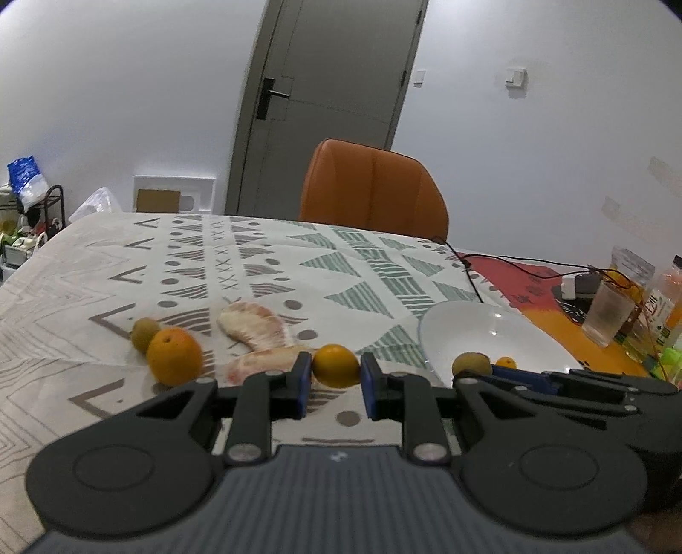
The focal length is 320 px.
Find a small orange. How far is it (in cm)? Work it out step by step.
Pixel: (336, 365)
Edges: (336, 344), (336, 388)
Apparent size = 388 - 344 = 44 px
True size ≈ 2.0 cm
Distance from the camera = focal length * true size / apparent size = 320 * 2.0 / 44 = 14.5 cm
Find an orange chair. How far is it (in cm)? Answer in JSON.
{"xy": [373, 187], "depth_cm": 85.7}
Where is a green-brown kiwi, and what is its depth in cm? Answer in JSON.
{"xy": [144, 333], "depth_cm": 20.2}
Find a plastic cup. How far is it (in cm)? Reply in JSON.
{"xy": [608, 313], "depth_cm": 40.1}
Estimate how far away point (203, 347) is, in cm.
23.5
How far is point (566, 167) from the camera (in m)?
0.752
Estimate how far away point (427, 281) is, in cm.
44.7
